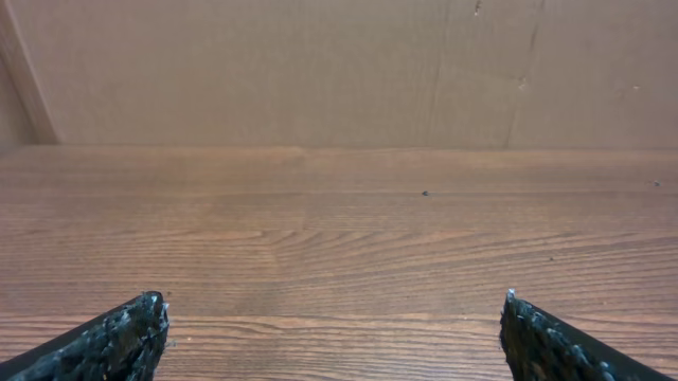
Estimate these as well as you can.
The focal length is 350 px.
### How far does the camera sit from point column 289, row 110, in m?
About 0.597 metres.

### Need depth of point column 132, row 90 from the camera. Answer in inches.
About 22.9 inches.

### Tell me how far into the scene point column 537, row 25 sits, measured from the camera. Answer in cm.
About 53.5 centimetres.

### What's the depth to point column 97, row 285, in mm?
About 328 millimetres.

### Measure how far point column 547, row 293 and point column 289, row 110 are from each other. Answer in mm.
About 460 millimetres.

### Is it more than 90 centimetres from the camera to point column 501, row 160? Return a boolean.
False

